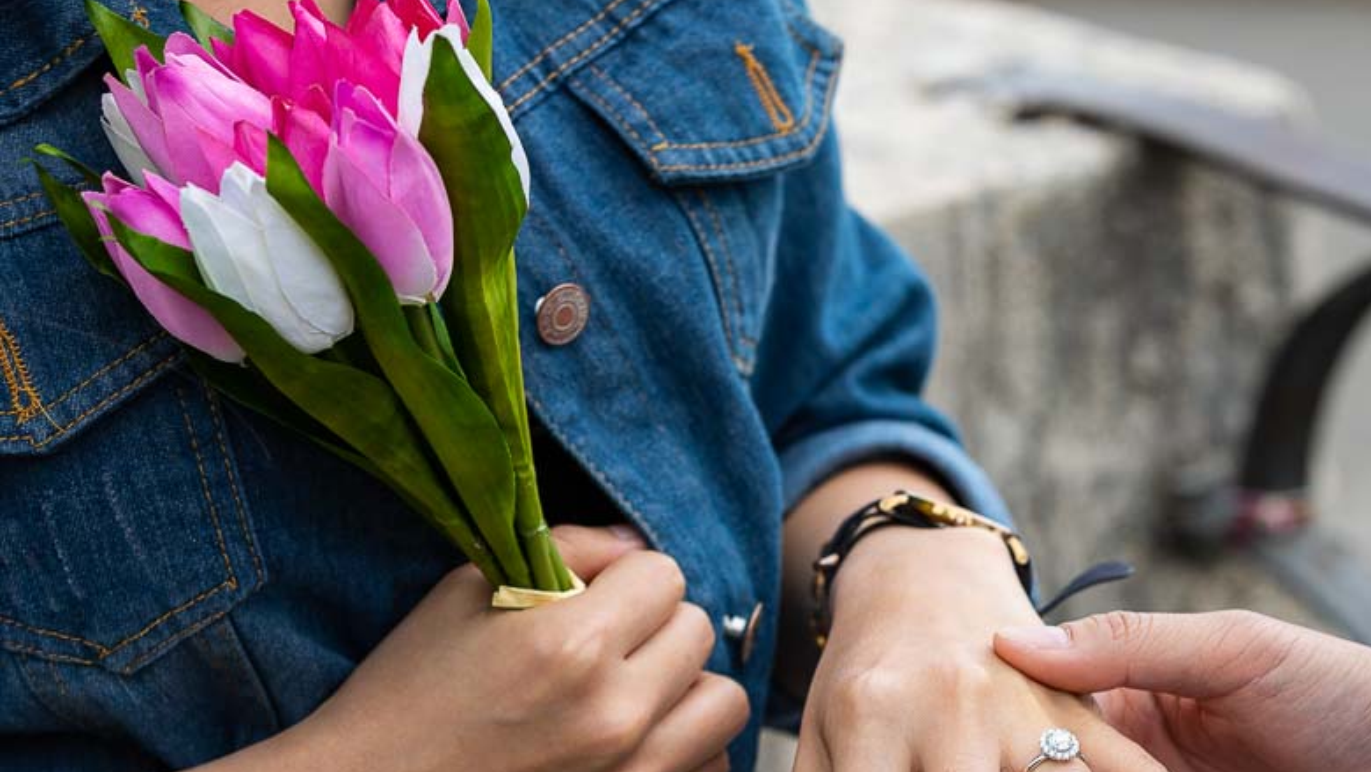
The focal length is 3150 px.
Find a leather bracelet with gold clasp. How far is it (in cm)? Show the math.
Pixel: (906, 517)
Edges: (812, 568), (1009, 528)
Apparent span = √((1009 − 812)² + (568 − 528)²) = 201 px
Physical span ≈ 6.9 cm
Depth = focal length × physical span / apparent span = 3150 × 6.9 / 201 = 108.1 cm
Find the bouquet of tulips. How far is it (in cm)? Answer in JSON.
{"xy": [348, 264], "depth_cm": 88.0}
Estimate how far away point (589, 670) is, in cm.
95.9
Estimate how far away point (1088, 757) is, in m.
1.010
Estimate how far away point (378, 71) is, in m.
0.886
